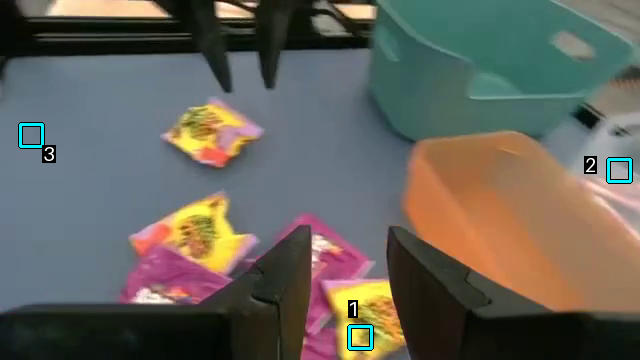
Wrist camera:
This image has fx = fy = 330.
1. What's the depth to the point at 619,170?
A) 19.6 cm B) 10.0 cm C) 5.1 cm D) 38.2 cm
D)
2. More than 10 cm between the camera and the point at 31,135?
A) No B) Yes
B)
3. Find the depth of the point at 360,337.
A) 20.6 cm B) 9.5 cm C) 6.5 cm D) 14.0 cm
A)
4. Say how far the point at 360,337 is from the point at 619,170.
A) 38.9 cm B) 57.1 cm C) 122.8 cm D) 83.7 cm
A)
